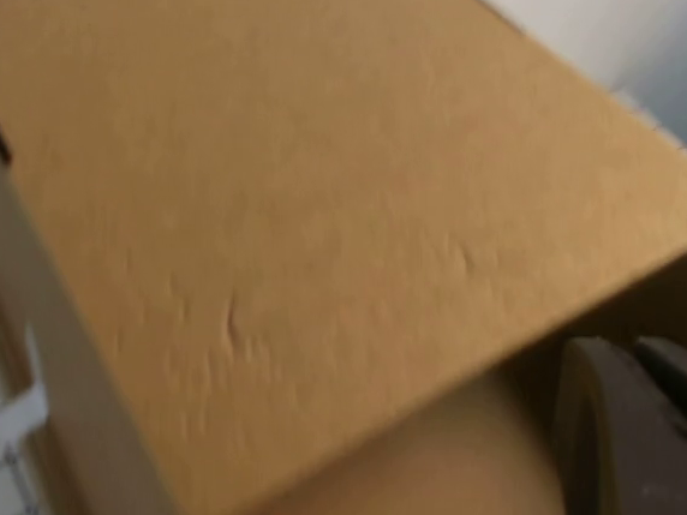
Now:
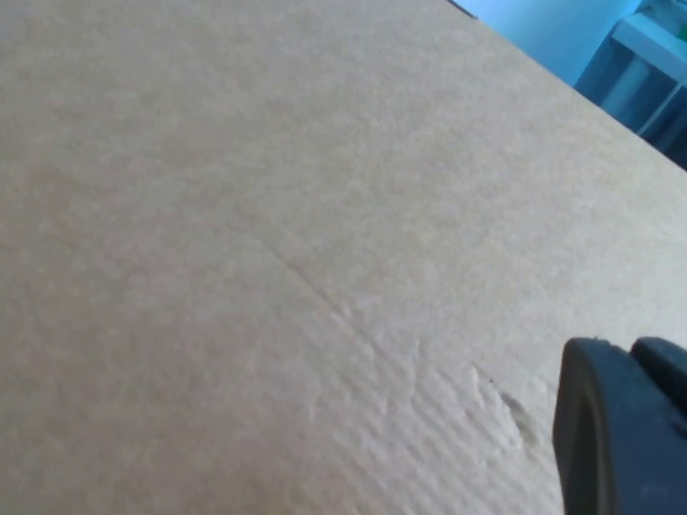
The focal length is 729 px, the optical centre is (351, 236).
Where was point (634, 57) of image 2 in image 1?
out of view
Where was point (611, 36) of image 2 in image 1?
out of view
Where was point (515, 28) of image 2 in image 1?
[667, 44]
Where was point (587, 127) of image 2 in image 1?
[586, 109]
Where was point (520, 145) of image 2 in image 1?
[528, 119]
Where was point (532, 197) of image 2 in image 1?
[525, 150]
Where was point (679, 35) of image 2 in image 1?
out of view
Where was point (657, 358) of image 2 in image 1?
on the gripper
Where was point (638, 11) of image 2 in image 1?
out of view
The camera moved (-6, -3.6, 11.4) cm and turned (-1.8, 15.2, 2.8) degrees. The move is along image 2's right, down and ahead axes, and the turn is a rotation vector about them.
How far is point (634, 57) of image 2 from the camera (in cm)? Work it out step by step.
Same point in image 1: out of view, so can't triangulate
Depth by eye ≈ 110.8 cm
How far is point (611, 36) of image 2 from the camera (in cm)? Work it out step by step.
Same point in image 1: out of view, so can't triangulate
Depth by eye ≈ 110.0 cm
